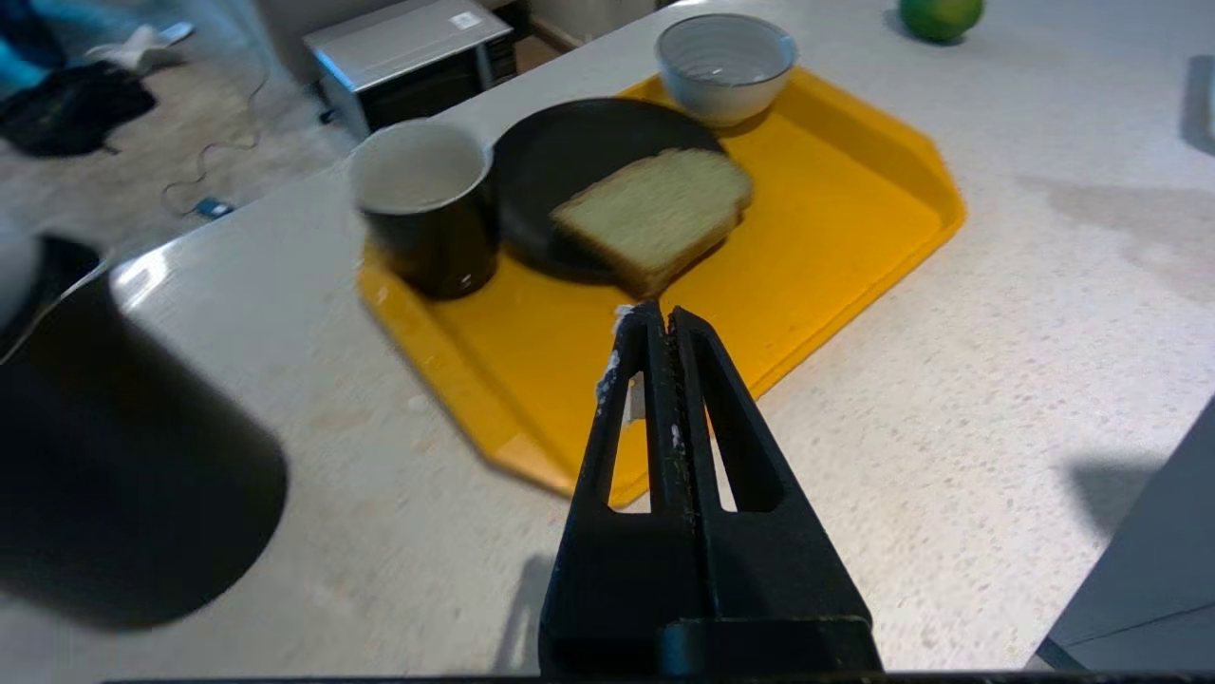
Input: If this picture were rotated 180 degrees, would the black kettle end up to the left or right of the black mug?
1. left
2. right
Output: 2. right
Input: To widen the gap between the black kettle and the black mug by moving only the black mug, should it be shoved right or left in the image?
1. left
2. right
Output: 2. right
